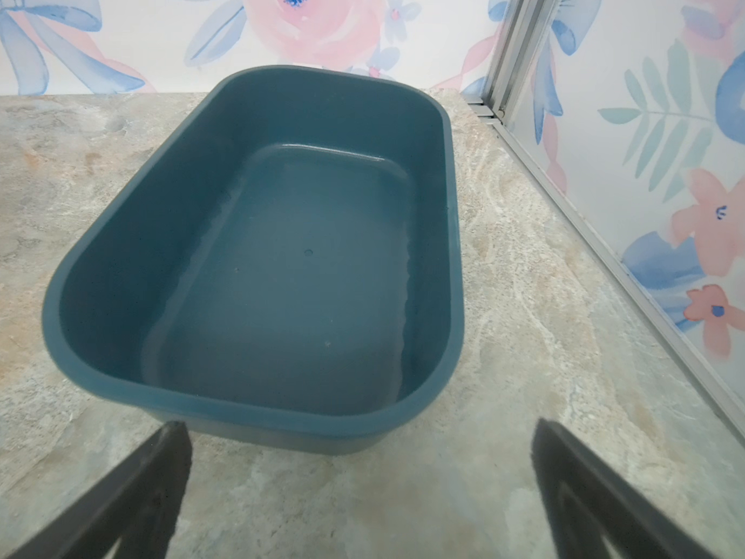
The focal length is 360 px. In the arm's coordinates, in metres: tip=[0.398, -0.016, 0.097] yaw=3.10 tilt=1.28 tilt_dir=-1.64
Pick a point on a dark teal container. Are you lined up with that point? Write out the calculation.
Dark teal container: pixel (254, 298)
Where the gripper would land if it went straight down: (341, 519)
Gap right in the image ≈ -0.055 m
Gap up in the image ≈ 0.099 m
Image right, in the arm's axes = (cos(yaw), sin(yaw)) = (cos(3.10), sin(3.10)) = (-0.999, 0.042)
Image up, in the arm's axes = (-sin(yaw), cos(yaw)) = (-0.042, -0.999)
Move = gap right · image right + gap up · image up = -0.055 · (-0.999, 0.042) + 0.099 · (-0.042, -0.999) = (0.051, -0.101) m
New position = tip + move = (0.398, -0.016) + (0.051, -0.101) = (0.449, -0.117) m
Length of the move = √(0.051² + (-0.101)²) = 0.113 m
Lined up (within 0.02 m)? 0.113 ≥ 0.02, so no
